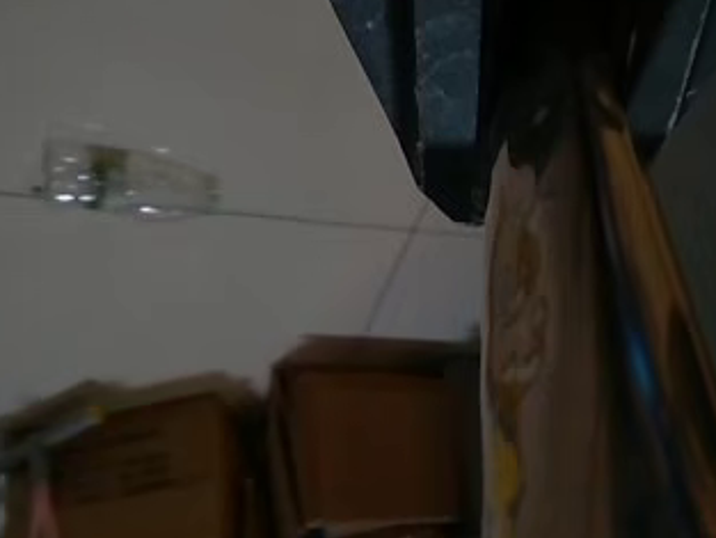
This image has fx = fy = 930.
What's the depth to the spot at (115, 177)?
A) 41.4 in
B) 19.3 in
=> A
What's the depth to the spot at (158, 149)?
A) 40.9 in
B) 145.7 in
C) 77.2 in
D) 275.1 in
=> A
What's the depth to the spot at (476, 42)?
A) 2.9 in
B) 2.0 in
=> A
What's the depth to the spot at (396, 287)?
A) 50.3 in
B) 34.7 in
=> A
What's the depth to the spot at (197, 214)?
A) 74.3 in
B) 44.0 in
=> B
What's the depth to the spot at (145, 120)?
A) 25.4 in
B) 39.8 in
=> B
